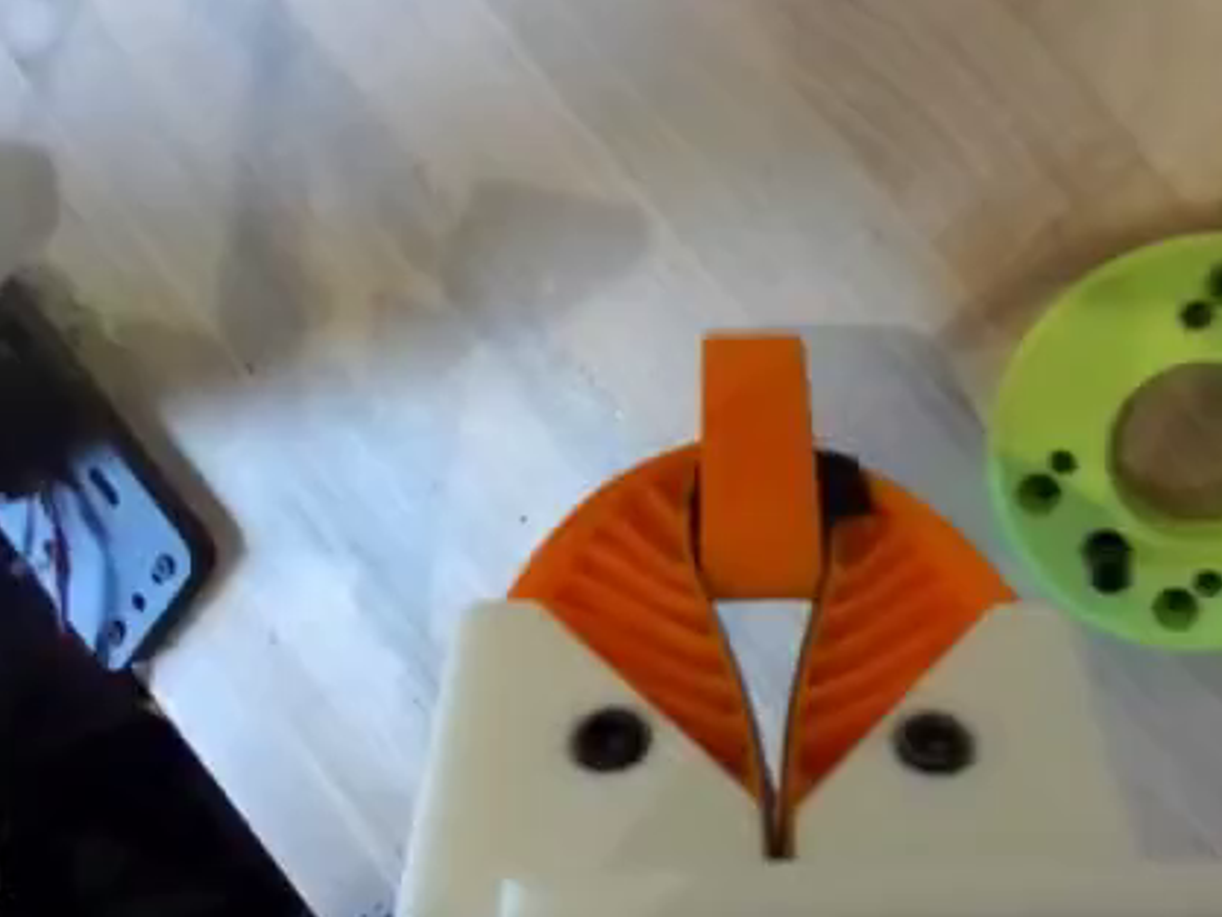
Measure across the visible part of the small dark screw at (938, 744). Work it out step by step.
Real size ≈ 1.1 cm
Edges: (895, 744), (974, 744)
Apparent size = 974 - 895 = 79 px
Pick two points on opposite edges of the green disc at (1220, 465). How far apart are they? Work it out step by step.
Real size ≈ 8.9 cm
Edges: (1220, 232), (1220, 648)
Apparent size = 648 - 232 = 416 px
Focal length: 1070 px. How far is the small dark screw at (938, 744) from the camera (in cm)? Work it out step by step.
Depth = focal length × real size / apparent size = 1070 × 1.1 / 79 = 14.9 cm
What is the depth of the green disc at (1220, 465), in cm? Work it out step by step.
Depth = focal length × real size / apparent size = 1070 × 8.9 / 416 = 22.9 cm
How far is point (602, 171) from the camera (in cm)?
29.1
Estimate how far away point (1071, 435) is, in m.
0.237
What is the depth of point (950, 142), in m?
0.255
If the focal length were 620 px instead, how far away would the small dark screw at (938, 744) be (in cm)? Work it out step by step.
Depth = focal length × real size / apparent size = 620 × 1.1 / 79 = 8.6 cm
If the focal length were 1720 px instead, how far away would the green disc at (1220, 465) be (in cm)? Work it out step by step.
Depth = focal length × real size / apparent size = 1720 × 8.9 / 416 = 36.8 cm
